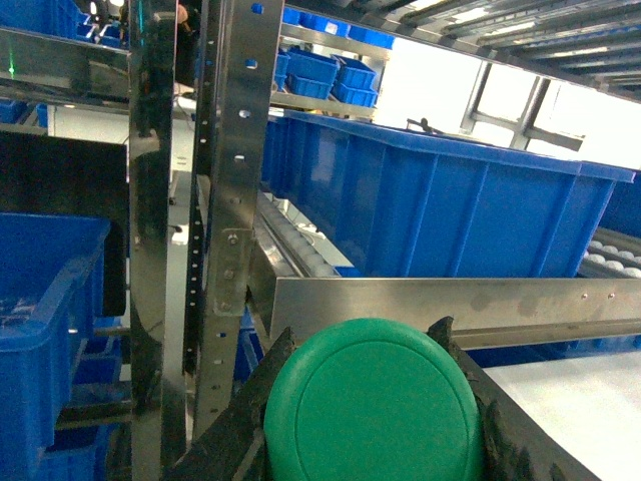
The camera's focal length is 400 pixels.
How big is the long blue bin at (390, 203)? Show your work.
Physical span ≈ 57.4 cm
Endpoints: (267, 182), (590, 238)
Span in the image = √((590 − 267)² + (238 − 182)²) = 328 px
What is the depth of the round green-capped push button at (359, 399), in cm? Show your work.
Physical span ≈ 3.5 cm
Endpoints: (269, 399), (474, 399)
Span in the image = 474 − 269 = 205 px
Distance from the camera = focal length × physical span / span in the image = 400 × 3.5 / 205 = 6.8 cm
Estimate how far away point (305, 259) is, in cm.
55.6
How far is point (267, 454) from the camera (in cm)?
6.4
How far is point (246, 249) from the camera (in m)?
0.469
